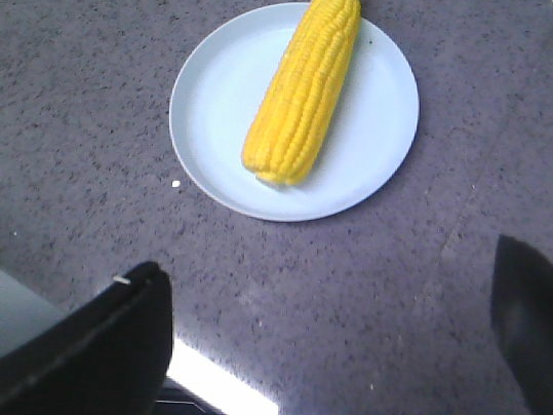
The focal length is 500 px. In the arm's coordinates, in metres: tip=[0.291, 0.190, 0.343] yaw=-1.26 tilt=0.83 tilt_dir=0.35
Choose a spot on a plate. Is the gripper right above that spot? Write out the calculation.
Plate: pixel (224, 78)
Spot straight below the gripper: (356, 370)
Offset right in the picture ≈ -0.095 m
Offset up in the picture ≈ 0.214 m
Picture right, in the arm's axes = (cos(yaw), sin(yaw)) = (cos(-1.26), sin(-1.26)) = (0.306, -0.952)
Picture up, in the arm's axes = (-sin(yaw), cos(yaw)) = (0.952, 0.306)
Move = offset right × picture right + offset up × picture up = -0.095 × (0.306, -0.952) + 0.214 × (0.952, 0.306) = (0.175, 0.156) m
New position = tip + move = (0.291, 0.190) + (0.175, 0.156) = (0.466, 0.346) m
Distance to move = √(0.175² + 0.156²) = 0.234 m
Lined up (within 0.02 m)? 0.234 ≥ 0.02, so no
